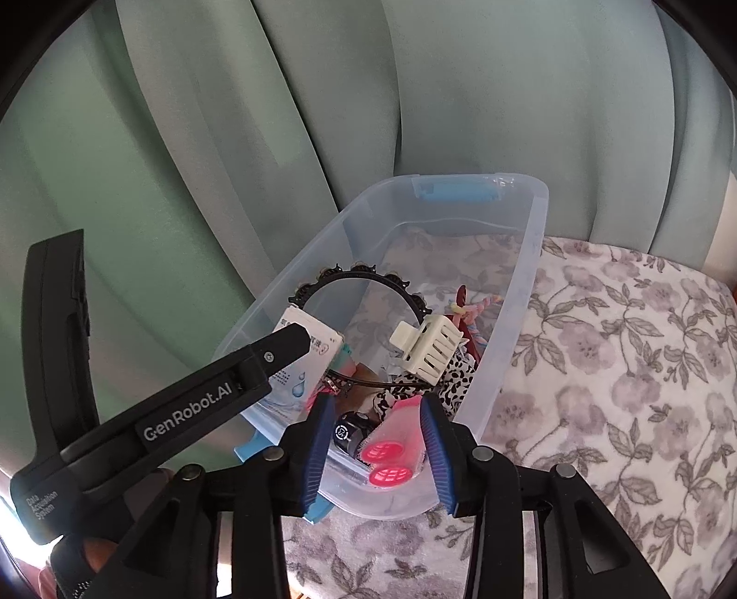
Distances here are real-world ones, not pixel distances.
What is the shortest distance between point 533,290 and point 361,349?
24.9cm

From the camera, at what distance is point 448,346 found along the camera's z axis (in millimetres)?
225

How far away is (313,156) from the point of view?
34.5 cm

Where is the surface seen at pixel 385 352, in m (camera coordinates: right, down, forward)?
(0.022, 0.067, 0.362)

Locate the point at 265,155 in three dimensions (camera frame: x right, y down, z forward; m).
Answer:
(-0.124, -0.176, 0.298)

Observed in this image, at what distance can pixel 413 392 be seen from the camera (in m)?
0.215

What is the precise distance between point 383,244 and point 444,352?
18.7 centimetres

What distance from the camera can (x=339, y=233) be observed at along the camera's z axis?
302 millimetres

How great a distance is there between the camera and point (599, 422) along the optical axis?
0.192 meters

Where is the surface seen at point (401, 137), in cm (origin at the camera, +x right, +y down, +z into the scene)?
(4.4, -22.5, 35.0)

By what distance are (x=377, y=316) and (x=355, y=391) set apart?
19.2cm

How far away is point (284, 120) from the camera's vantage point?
0.294 meters

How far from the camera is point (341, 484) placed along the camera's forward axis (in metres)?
0.108

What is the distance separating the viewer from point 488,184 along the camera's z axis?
0.263 meters

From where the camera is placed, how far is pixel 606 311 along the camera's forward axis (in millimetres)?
267

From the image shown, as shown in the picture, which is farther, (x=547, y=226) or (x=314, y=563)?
(x=547, y=226)

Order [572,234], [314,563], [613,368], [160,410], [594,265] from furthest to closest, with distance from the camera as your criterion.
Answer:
1. [572,234]
2. [594,265]
3. [613,368]
4. [314,563]
5. [160,410]

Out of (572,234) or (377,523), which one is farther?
(572,234)

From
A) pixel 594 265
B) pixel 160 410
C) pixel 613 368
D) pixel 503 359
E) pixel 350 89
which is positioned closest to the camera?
pixel 160 410

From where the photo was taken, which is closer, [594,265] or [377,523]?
[377,523]

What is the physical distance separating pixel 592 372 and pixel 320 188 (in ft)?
1.331

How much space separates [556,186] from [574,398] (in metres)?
0.277

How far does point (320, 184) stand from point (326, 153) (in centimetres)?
4.6
